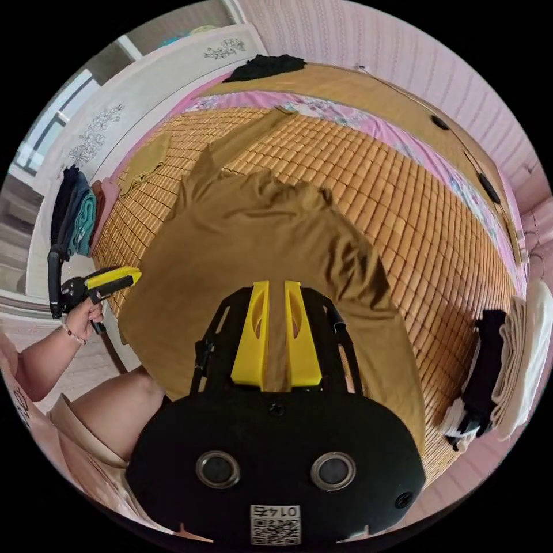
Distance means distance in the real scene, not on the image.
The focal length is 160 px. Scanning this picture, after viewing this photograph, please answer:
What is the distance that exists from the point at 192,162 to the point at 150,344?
0.483m

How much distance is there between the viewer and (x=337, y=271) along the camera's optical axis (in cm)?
25.3

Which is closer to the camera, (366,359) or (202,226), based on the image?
(366,359)

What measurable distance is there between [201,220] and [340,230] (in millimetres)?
275

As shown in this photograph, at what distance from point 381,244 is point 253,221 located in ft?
0.766

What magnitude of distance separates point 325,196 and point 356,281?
16.4 cm

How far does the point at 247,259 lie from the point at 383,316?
9.96 inches

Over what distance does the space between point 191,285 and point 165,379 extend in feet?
0.764

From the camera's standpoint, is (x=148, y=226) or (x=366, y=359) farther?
(x=148, y=226)

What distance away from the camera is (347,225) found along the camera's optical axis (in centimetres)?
25.6

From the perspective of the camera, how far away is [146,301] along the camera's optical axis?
310 mm

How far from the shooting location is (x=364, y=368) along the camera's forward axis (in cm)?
22.7

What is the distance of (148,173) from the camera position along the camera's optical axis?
0.361 metres

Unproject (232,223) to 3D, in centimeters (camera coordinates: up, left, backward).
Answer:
(11.6, 8.5, -29.4)

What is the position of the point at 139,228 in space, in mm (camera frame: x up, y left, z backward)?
(153, 385, -346)

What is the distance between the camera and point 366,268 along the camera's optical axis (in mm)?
245

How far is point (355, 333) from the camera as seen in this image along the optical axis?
237mm

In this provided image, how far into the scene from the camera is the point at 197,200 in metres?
0.317

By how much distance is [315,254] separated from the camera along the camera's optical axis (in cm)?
26.2

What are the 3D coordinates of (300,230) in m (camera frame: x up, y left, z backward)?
(0.092, -0.041, -0.270)
